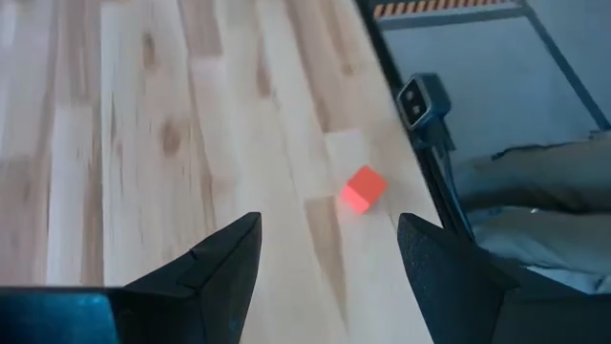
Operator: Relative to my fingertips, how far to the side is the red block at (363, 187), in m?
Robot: 0.040 meters to the right to line up with the red block at (363, 187).
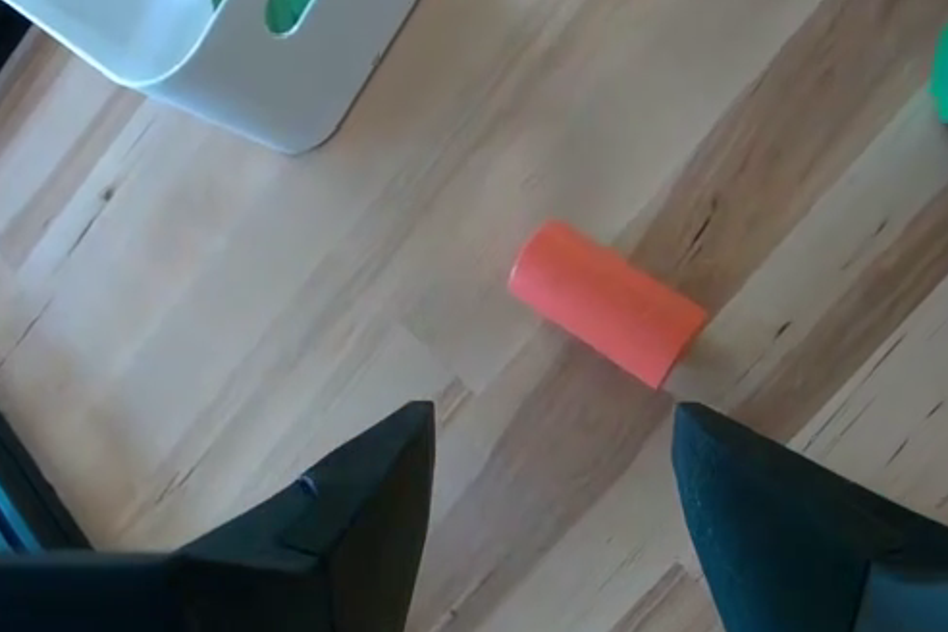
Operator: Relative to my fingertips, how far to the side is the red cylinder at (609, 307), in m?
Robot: 0.022 meters to the right to line up with the red cylinder at (609, 307).
